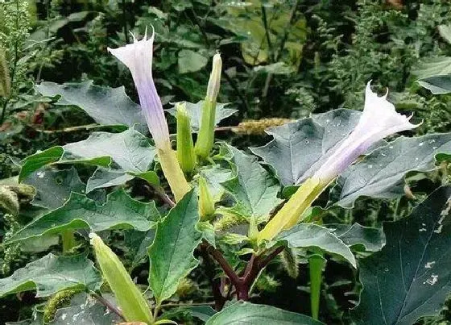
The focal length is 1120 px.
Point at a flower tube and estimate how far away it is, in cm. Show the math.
Location: (153, 108)
Endpoints: (134, 35), (180, 198)
Span in pixels = sqrt((180 - 134)**2 + (198 - 35)**2) = 169 px
Real span ~ 8.7 cm
Depth = focal length * real span / span in pixels = 1120 * 8.7 / 169 = 57.7 cm
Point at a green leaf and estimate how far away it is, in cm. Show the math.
Location: (92, 217)
Endpoints: (6, 241), (155, 207)
Span in pixels = sqrt((155 - 6)**2 + (241 - 207)**2) = 153 px
Real span ~ 7.4 cm
Depth = focal length * real span / span in pixels = 1120 * 7.4 / 153 = 54.2 cm
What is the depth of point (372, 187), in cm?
57.3
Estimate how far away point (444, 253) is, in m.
0.56
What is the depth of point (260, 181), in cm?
57.2
